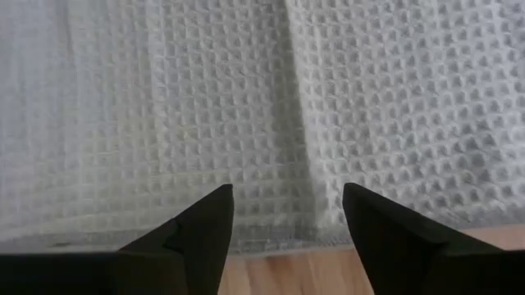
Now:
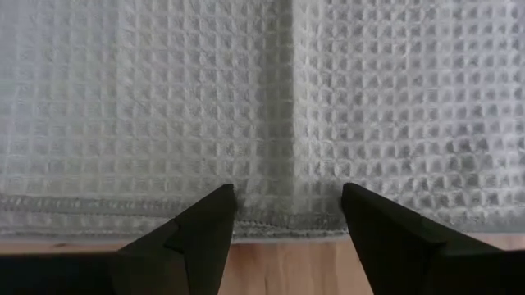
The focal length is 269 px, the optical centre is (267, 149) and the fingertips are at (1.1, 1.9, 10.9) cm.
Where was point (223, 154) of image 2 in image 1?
[249, 180]
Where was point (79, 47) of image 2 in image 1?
[124, 92]
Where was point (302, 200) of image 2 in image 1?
[324, 214]
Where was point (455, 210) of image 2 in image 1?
[471, 206]
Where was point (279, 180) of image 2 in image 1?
[301, 199]
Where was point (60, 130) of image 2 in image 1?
[116, 176]
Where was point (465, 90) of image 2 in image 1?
[463, 92]
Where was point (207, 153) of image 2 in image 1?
[235, 181]
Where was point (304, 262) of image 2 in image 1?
[334, 270]
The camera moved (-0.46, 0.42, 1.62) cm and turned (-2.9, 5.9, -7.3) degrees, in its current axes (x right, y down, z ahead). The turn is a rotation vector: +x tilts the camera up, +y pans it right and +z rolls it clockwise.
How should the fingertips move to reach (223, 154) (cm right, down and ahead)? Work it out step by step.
Match in image 1: (249, 180)
Lens distortion: small
Without the rotation = (249, 180) rotated by (2.9, -5.9, 7.3) degrees = (218, 162)
Shift in y = 162 - 154 = 8 px, too small to triangulate
Estimated depth ≈ 10.9 cm
Right of the camera = (x - centre x) × depth / focal length = (223 - 267) × 10.9 / 269 = -1.8 cm
Down from the camera = (y - centre y) × depth / focal length = (154 - 149) × 10.9 / 269 = 0.2 cm
From the fingertips = (right, down, depth) - fingertips = (-1.8, 0.2, 10.9) - (1.1, 1.9, 10.9) = (-2.9, -1.7, 0.0) cm
Between the fingers? maybe
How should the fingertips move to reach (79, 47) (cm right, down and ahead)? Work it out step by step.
Match in image 1: (124, 92)
Lens distortion: small
Without the rotation = (124, 92) rotated by (2.9, -5.9, 7.3) degrees = (94, 53)
Shift in x = 94 - 79 = 15 px
Pixels from centre = 94 - 267 = -173 px
Depth = (focal length × move right - pixels from centre × move ahead) / shift = (269 × (-0.46) - (-173) × 1.62) / 15 = (-123.74 - (-280.26)) / 15 = 156.52 / 15 = 10.4 cm
Right of the camera = (x - centre x) × depth / focal length = (79 - 267) × 10.4 / 269 = -7.3 cm
Down from the camera = (y - centre y) × depth / focal length = (47 - 149) × 10.4 / 269 = -3.9 cm
From the fingertips = (right, down, depth) - fingertips = (-7.3, -3.9, 10.4) - (1.1, 1.9, 10.9) = (-8.4, -5.8, -0.5) cm
Between the fingers? no
